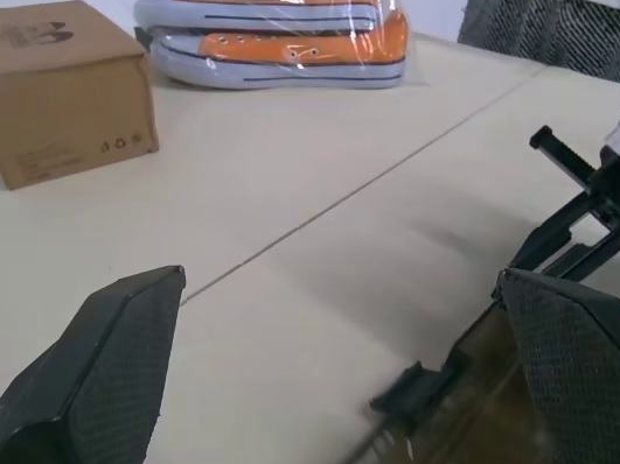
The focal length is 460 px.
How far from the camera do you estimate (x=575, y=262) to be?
210mm

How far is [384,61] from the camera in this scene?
500 mm

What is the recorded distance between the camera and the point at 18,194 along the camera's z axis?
331 millimetres

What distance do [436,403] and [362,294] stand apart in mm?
79

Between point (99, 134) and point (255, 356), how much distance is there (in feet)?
0.76

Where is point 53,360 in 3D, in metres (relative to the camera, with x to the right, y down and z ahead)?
(-0.035, 0.018, 0.061)

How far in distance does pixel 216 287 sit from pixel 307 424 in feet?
0.33

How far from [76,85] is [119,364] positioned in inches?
12.59

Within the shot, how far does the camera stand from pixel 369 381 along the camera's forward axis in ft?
0.70

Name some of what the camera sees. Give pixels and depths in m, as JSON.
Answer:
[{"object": "brown cardboard box", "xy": [48, 83], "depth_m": 0.316}]

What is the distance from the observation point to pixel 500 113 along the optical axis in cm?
48.3

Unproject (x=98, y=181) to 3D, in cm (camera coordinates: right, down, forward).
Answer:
(-16.2, -3.9, 34.9)

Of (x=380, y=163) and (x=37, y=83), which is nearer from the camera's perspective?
(x=37, y=83)

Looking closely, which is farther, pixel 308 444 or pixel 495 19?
pixel 495 19

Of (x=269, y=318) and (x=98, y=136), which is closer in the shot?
(x=269, y=318)

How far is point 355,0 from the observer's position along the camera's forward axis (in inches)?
19.50

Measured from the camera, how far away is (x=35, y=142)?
1.078 ft

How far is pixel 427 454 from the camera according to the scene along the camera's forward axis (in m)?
0.18
